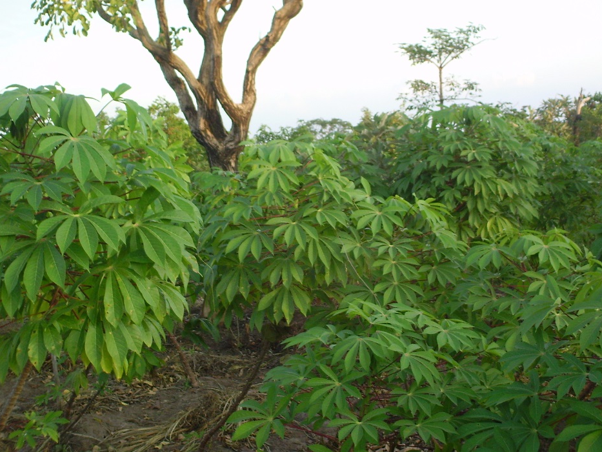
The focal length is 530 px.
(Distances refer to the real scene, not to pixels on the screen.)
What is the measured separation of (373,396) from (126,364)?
0.99 meters

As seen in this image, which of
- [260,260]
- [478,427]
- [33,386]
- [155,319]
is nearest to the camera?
[478,427]

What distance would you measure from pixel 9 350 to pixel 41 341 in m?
0.20

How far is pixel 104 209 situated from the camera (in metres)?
2.02

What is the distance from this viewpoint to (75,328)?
1901mm

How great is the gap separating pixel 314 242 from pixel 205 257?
1.09m

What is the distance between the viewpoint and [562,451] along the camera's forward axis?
161 cm

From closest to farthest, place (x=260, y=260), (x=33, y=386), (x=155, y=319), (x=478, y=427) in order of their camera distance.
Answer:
(x=478, y=427), (x=155, y=319), (x=260, y=260), (x=33, y=386)

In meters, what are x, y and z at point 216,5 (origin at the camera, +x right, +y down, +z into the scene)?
(-1.35, -3.52, 8.44)

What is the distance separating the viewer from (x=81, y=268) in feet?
6.50

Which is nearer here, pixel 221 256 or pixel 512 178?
pixel 221 256

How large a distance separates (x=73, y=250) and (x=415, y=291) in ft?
5.20

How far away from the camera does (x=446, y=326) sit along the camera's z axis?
2.00 meters

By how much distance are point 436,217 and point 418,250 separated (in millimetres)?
235

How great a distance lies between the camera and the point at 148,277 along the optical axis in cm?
202

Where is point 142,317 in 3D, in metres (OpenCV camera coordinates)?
(-0.55, 0.32, 1.84)

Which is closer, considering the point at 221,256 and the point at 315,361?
the point at 315,361

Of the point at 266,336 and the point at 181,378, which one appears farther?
the point at 181,378

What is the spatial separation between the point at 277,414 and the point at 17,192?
3.80 ft

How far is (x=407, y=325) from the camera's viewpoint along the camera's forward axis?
1.88 meters

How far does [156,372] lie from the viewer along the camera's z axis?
12.5ft

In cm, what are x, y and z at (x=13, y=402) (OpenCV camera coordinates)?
(-126, 77, 232)

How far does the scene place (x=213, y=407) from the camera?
3136 mm
